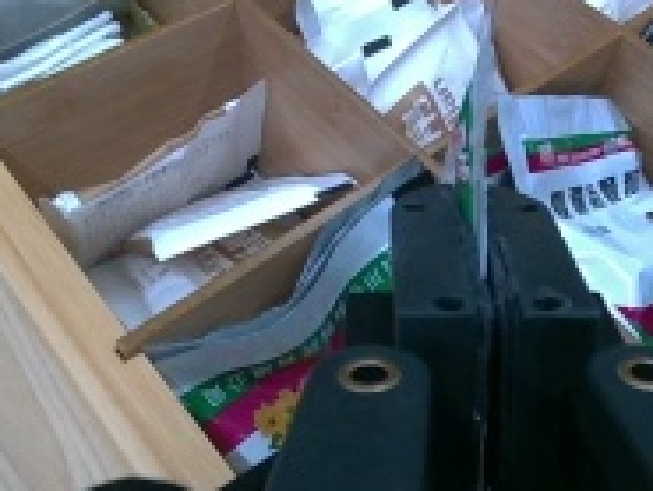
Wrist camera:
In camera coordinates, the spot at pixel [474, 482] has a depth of 8.2 centimeters.
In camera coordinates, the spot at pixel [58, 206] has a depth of 17.9 centimeters.
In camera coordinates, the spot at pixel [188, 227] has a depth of 17.6 centimeters.
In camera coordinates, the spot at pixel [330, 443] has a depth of 6.2 centimeters.
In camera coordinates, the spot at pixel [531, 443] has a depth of 7.9 centimeters.
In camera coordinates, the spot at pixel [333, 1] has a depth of 20.2 centimeters.
